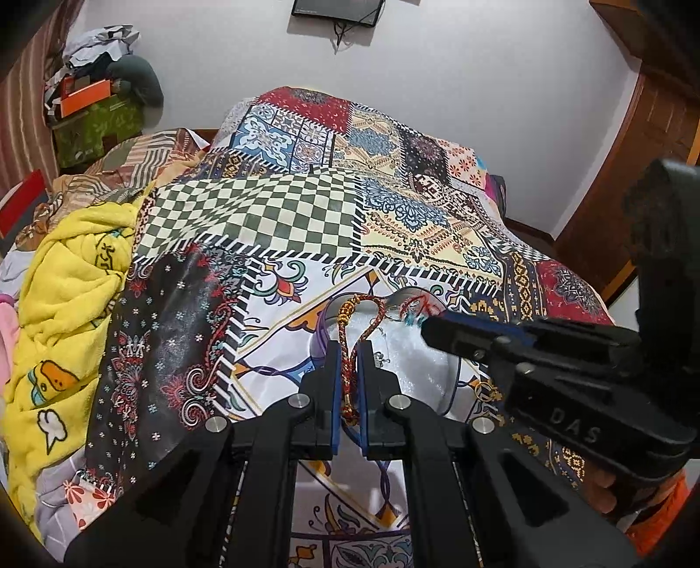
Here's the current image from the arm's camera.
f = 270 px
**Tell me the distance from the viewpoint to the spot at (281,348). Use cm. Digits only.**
17.0

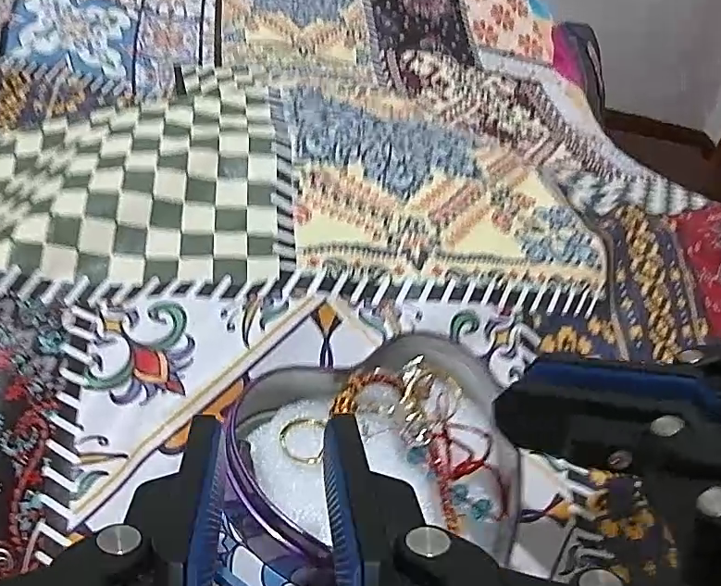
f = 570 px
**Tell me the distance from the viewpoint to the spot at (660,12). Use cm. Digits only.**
154.9

